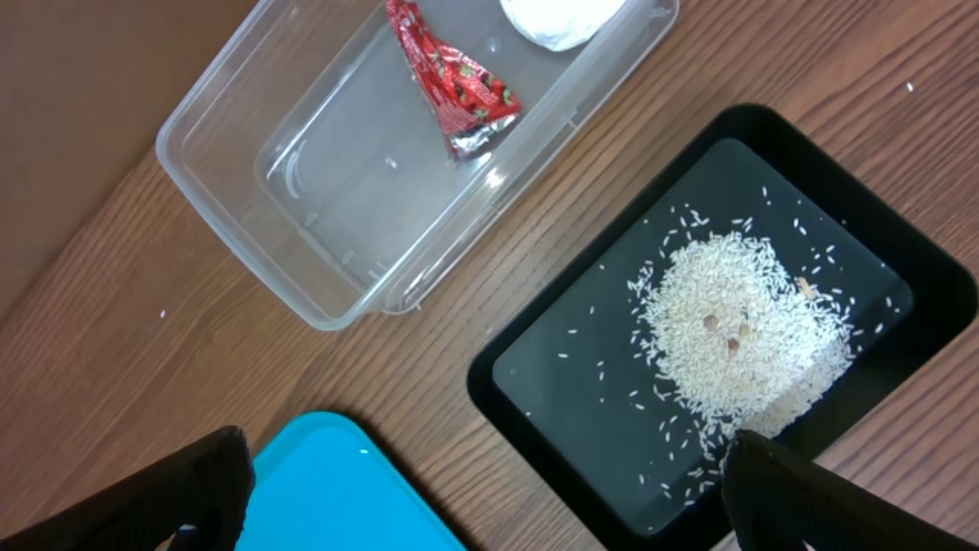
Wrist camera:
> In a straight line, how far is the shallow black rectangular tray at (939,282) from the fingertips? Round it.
about 37 centimeters
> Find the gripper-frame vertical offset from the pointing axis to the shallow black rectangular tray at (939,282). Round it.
down: 6 centimeters
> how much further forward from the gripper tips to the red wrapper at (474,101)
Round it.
about 31 centimeters
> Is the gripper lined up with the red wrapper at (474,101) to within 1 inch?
no
